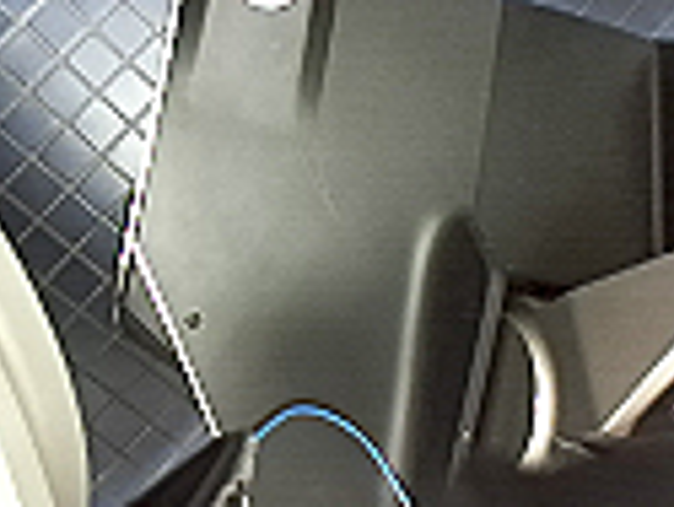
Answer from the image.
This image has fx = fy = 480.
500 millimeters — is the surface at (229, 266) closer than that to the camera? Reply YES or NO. YES
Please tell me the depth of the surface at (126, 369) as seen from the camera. 594 millimeters, roughly.
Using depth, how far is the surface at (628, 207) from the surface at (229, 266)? Approximately 348 millimeters.
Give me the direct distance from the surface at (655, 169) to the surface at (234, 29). I get 380 millimeters.
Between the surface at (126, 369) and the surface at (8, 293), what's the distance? Straight line: 457 millimeters.
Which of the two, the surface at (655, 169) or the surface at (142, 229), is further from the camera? Probably the surface at (655, 169).
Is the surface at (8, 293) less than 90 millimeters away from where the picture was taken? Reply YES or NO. NO
